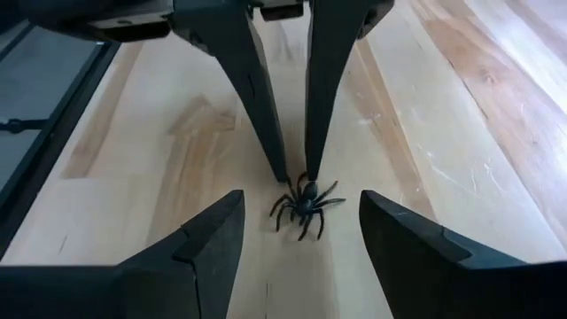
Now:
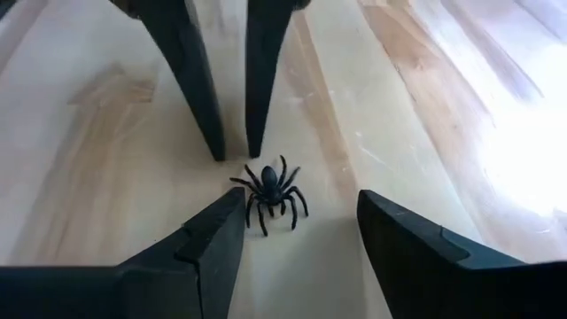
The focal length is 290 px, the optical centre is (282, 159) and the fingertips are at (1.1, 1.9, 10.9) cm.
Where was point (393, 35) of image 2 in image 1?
[459, 48]
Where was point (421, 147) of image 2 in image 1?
[497, 166]
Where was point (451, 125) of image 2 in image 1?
[530, 141]
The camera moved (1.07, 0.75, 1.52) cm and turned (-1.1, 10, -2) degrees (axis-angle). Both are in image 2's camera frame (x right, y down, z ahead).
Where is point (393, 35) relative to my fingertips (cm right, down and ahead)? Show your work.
Same point in image 1: (459, 48)
Lens distortion: small
Corrected for the turn = (459, 48) rotated by (1.1, -10, 2) degrees = (400, 56)
Shift in y = 56 - 35 = 21 px
Pixels from centre = 56 - 159 = -103 px
Depth = (focal length × move down - pixels from centre × move ahead) / shift = (290 × 0.75 - (-103) × 1.52) / 21 = (217.5 - (-156.56)) / 21 = 374.06 / 21 = 17.8 cm
Right of the camera ≈ 7.0 cm
Down from the camera ≈ -7.8 cm
From the fingertips = (right, down, depth) - fingertips = (7.0, -7.8, 17.8) - (1.1, 1.9, 10.9) = (5.9, -9.7, 6.9) cm
Between the fingers? no
